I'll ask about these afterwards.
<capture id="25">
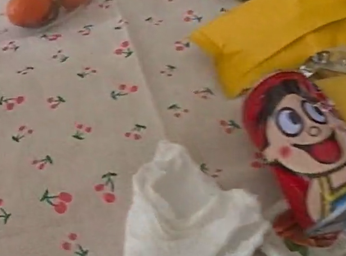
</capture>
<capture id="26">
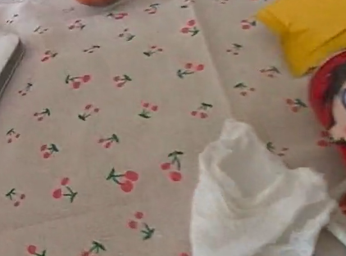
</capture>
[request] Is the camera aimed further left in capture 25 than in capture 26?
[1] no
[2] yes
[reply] 1
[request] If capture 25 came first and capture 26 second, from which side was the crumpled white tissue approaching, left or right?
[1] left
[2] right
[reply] 1
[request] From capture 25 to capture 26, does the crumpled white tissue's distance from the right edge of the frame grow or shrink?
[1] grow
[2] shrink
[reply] 2
